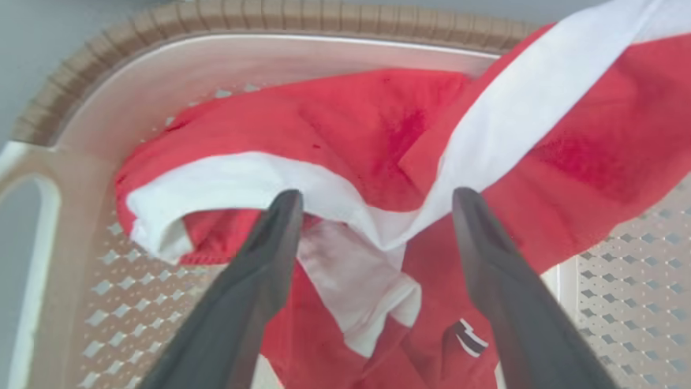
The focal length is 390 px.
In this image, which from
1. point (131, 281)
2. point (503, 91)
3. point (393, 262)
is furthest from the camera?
point (131, 281)

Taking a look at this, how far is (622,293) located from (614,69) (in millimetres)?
155

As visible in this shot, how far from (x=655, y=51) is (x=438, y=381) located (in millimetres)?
158

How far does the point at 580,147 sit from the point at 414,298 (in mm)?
87

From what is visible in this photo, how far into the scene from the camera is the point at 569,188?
5.71 inches

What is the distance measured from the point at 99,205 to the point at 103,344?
2.59 inches

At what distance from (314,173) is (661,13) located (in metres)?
0.131

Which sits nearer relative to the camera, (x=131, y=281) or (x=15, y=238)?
(x=131, y=281)

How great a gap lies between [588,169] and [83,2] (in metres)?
0.364

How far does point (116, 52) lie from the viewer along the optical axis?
0.149 metres

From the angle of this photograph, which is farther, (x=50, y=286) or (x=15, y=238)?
(x=15, y=238)

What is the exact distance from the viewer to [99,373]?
0.188 metres

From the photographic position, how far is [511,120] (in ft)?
0.425

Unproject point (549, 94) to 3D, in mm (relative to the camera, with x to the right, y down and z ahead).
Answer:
(70, -34, 125)

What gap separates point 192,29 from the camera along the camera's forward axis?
15.3 centimetres

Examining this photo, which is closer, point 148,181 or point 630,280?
point 148,181

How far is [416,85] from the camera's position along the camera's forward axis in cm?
15.4

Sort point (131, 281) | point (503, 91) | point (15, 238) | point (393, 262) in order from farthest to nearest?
point (15, 238)
point (131, 281)
point (393, 262)
point (503, 91)

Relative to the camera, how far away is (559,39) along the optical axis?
12.3cm

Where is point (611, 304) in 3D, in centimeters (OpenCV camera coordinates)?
(16.3, 6.8, 22.3)

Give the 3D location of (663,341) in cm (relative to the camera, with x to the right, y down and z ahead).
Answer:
(16.5, 7.7, 18.5)

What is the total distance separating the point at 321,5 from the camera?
0.469 ft

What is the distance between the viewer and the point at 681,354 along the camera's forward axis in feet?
0.572
